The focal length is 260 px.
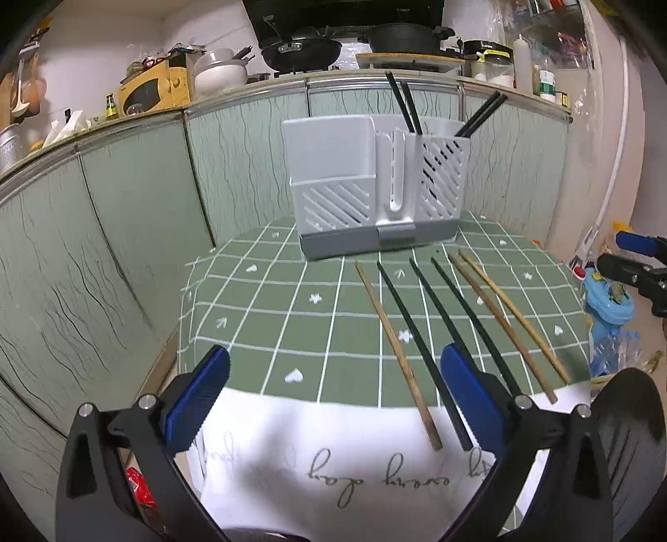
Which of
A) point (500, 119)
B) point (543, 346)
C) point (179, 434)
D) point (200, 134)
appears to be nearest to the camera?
point (179, 434)

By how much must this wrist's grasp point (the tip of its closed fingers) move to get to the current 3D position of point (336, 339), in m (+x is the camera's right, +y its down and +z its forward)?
(0.002, 0.024, 0.108)

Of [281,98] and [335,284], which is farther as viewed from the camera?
[281,98]

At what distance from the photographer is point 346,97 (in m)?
0.600

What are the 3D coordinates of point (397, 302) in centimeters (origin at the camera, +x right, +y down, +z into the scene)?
(6.8, 2.7, 27.0)

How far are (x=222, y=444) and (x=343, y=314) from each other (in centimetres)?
17.2

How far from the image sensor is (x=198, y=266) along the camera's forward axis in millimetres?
360

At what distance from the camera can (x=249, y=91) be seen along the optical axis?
60.4 centimetres

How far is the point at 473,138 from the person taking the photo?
1.955ft

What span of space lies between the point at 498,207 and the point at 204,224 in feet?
3.522

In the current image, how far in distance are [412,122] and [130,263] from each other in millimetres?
729

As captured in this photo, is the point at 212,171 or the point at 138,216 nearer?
the point at 138,216

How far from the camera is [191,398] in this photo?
0.073 metres

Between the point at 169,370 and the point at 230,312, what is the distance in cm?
66.5

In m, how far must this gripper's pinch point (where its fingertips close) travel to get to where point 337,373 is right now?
0.091

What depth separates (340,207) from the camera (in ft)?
1.015

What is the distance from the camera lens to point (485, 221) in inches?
16.89

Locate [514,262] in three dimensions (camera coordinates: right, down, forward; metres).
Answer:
(0.271, -0.022, 0.315)

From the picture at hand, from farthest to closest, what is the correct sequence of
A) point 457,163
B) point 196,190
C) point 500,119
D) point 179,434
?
point 196,190, point 500,119, point 457,163, point 179,434

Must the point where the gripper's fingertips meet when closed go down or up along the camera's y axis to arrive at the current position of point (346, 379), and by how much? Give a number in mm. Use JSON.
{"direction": "down", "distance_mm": 51}

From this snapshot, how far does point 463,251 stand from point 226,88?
0.828m

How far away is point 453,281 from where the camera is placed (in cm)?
29.3

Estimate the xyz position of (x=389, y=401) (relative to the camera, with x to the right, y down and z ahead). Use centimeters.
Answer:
(4.4, 9.8, 18.4)

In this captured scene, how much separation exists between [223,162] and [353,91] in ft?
1.585

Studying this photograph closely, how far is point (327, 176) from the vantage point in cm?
30.2

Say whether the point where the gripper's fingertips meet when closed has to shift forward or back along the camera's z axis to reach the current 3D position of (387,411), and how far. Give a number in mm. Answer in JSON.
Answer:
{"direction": "forward", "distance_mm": 46}

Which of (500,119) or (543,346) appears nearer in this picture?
(543,346)
